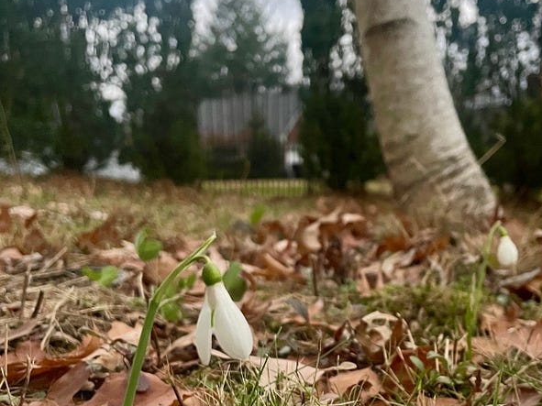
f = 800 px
Along its longest axis, how long is the white snowdrop flower located at (221, 321)?
[A] 5.0cm [B] 3.0cm
-> B
How much is the width of the white snowdrop flower located at (221, 321) in cm?
-> 1.5cm
The green flower stem located at (137, 371) — depth?
[A] 77.7cm [B] 41.0cm [C] 147.2cm [D] 21.6cm
-> D
